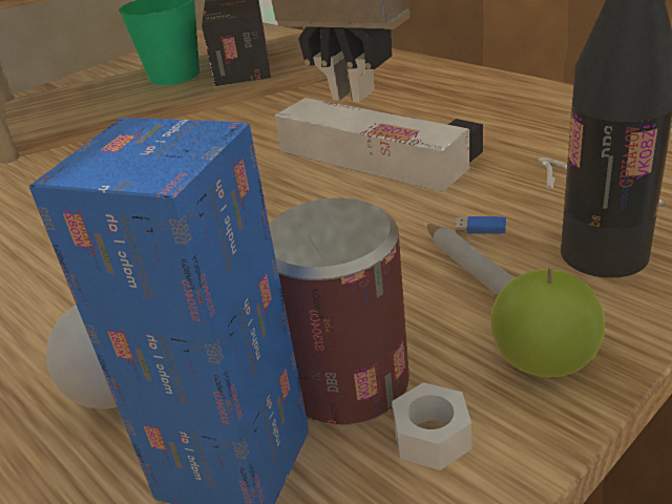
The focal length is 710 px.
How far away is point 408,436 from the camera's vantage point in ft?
1.19

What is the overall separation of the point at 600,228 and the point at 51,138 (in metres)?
0.58

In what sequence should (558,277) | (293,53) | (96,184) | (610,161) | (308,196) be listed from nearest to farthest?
1. (96,184)
2. (558,277)
3. (610,161)
4. (308,196)
5. (293,53)

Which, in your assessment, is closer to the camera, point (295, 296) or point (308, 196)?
point (295, 296)

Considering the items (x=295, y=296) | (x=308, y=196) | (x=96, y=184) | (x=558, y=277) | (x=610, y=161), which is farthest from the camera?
(x=308, y=196)

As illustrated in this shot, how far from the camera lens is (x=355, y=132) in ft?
2.07

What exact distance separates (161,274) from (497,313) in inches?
8.17

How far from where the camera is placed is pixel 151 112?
0.80m

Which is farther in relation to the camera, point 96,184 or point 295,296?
point 295,296

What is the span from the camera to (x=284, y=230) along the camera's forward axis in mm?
371

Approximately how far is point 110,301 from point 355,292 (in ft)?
0.38

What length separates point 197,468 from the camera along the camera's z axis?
0.34 metres

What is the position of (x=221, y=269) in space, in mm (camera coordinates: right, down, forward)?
(-46, 7, 283)

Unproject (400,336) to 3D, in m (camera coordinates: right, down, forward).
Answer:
(0.035, 0.046, 0.386)

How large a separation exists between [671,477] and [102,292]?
1046mm

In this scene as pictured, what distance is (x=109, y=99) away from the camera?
0.84m

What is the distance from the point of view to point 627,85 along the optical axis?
40.8 centimetres

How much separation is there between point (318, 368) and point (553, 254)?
0.23 m

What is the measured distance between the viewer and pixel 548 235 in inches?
20.99

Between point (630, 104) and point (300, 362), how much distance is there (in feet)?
0.80

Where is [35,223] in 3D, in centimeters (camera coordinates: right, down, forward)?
(-27.2, -2.6, 64.1)

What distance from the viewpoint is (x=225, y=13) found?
83.0 centimetres

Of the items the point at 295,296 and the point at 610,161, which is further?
the point at 610,161
